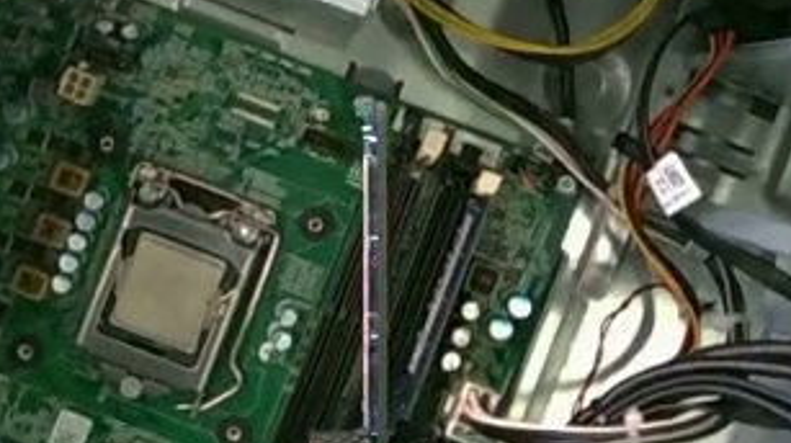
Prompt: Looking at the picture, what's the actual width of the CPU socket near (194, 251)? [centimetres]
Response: roughly 4.8 centimetres

